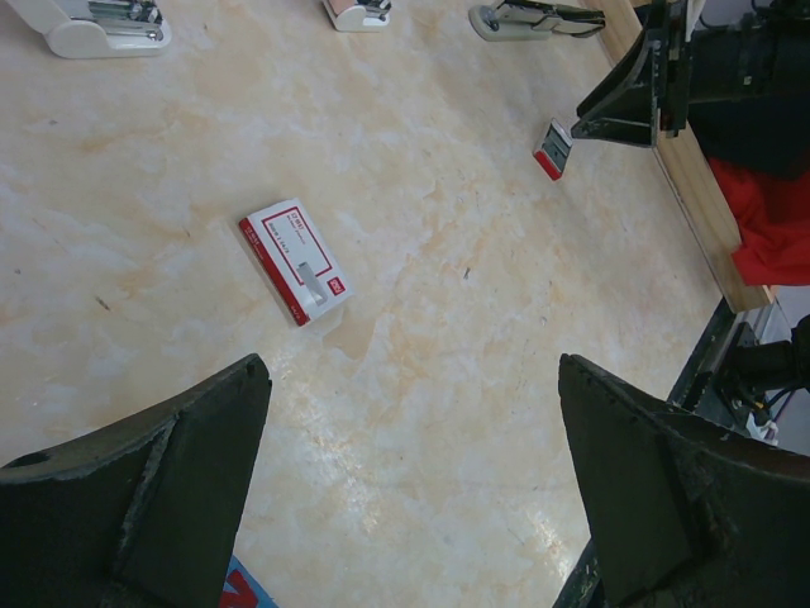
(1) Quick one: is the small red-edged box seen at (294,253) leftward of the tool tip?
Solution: yes
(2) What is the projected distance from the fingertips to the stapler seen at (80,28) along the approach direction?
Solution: 0.17 m
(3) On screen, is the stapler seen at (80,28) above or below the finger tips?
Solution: above
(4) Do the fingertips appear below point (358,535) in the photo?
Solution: no
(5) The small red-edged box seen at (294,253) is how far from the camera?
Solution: 0.28 m
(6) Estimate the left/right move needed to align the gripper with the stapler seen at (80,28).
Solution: 0.16 m to the left
